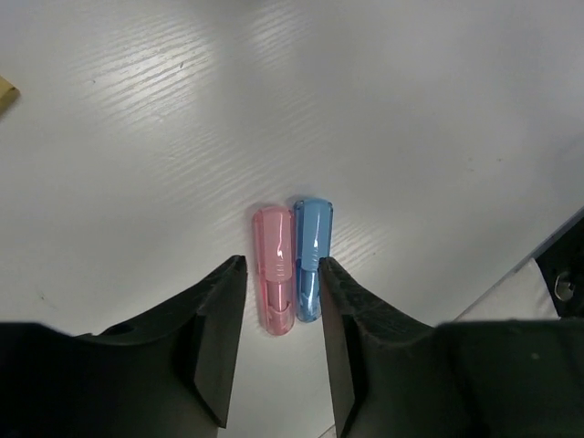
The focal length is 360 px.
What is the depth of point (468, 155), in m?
0.302
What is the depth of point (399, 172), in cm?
27.7
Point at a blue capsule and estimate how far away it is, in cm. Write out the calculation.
Position in the image: (312, 233)
Edge pixels: (313, 198), (313, 320)
Span in the image = 320 - 198 = 122 px
Real span: about 8.5 cm
Distance from the camera = focal length * real span / span in the image = 360 * 8.5 / 122 = 25.1 cm
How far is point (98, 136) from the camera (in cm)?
20.2
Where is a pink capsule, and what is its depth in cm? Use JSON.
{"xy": [272, 251], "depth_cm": 23.3}
